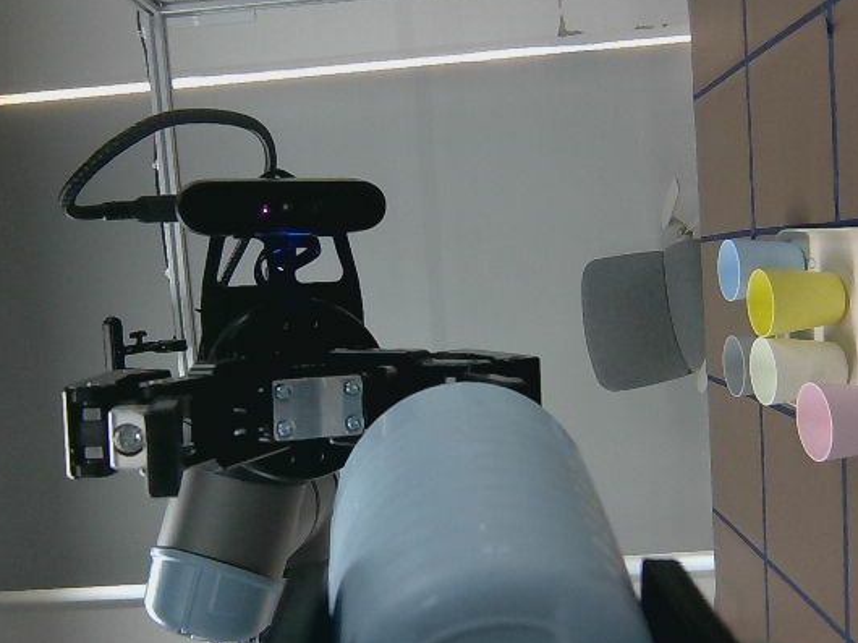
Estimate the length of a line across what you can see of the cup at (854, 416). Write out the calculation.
Actual size ≈ 6.3 cm
Edge pixels: (854, 386), (854, 454)
Apparent size = 454 − 386 = 68 px
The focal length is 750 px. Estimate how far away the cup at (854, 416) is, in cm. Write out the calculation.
Depth = focal length × actual size ÷ apparent size = 750 × 6.3 ÷ 68 = 69.5 cm
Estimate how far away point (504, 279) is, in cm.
250.0
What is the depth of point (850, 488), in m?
0.84
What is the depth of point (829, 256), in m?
0.84
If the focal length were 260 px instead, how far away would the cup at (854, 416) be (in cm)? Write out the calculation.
Depth = focal length × actual size ÷ apparent size = 260 × 6.3 ÷ 68 = 24.1 cm
